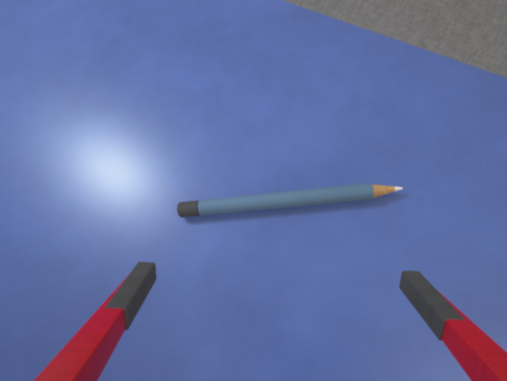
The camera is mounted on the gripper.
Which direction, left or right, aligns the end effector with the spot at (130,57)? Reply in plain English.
Compared with the jaws, the spot at (130,57) is off to the left.
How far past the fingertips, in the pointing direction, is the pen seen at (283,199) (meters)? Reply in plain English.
Along where the gripper points, the separation between its tips and the pen seen at (283,199) is 0.090 meters.
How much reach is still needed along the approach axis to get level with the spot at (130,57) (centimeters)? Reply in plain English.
Moving straight along its axis, the tool tip reaches the level of the spot at (130,57) after 20.3 centimeters.
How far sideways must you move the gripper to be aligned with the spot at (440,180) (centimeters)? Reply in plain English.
Lining my fingers up with the spot at (440,180) takes a sideways move of 11.1 centimeters to the right.
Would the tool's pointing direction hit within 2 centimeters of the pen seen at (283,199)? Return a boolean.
true
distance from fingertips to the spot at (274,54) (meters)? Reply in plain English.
The gap from the gripper tips to the spot at (274,54) is around 0.207 meters.
